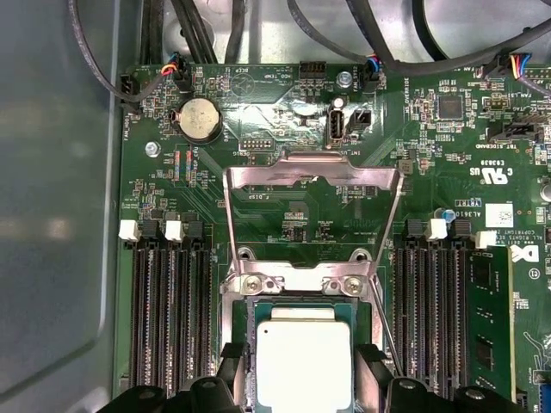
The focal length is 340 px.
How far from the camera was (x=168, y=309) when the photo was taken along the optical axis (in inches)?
6.43

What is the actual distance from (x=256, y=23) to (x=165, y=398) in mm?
183

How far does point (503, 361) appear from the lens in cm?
13.1

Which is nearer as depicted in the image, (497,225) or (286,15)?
(497,225)

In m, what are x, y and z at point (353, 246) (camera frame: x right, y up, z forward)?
(0.038, -0.017, 0.164)

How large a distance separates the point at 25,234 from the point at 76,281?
35 mm

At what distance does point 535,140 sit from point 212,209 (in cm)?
16.1

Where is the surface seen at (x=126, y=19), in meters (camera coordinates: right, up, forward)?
(-0.077, 0.100, 0.176)

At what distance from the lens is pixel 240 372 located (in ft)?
0.425

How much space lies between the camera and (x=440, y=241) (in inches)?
6.13

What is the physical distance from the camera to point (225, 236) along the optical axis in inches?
6.54

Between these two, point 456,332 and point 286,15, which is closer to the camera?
point 456,332

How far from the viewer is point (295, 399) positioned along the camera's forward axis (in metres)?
0.151

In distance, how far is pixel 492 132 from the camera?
0.165 meters

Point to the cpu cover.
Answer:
[312, 176]

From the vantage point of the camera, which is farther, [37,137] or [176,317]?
[176,317]

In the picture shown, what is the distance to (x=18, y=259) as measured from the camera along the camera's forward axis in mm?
109

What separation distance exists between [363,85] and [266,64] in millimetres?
49
